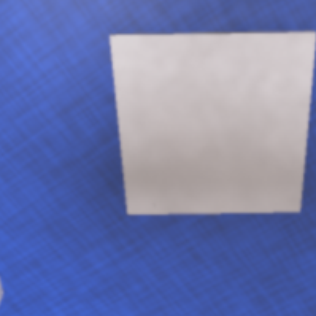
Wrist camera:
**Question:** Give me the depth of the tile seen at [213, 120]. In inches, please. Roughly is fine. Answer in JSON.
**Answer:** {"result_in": 8}

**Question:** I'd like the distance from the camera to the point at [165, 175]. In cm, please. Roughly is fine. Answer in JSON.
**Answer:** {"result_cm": 21}

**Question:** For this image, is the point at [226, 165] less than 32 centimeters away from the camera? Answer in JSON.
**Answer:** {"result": true}

